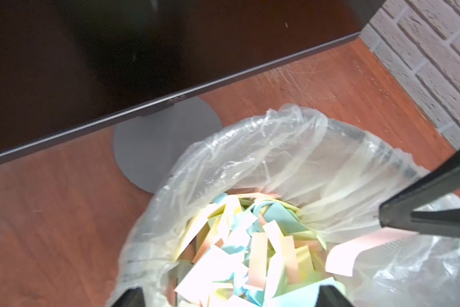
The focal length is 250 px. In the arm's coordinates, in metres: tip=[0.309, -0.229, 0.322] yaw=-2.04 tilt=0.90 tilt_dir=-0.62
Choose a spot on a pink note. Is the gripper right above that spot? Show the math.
Pink note: pixel (258, 246)
Where the gripper would land: (203, 275)
Gap right in the image ~ 0.058 m
Gap up in the image ~ 0.026 m
Image right, in the arm's axes = (cos(yaw), sin(yaw)) = (cos(-2.04), sin(-2.04)) = (-0.452, -0.892)
Image up, in the arm's axes = (-sin(yaw), cos(yaw)) = (0.892, -0.452)
Move = gap right * image right + gap up * image up = 0.058 * (-0.452, -0.892) + 0.026 * (0.892, -0.452) = (-0.003, -0.063) m
Goal = tip + move = (0.309, -0.229) + (-0.003, -0.063) = (0.306, -0.292) m
Length of the move = sqrt((-0.003)**2 + (-0.063)**2) = 0.063 m
Lined up (within 0.02 m)? 0.063 >= 0.02, so no
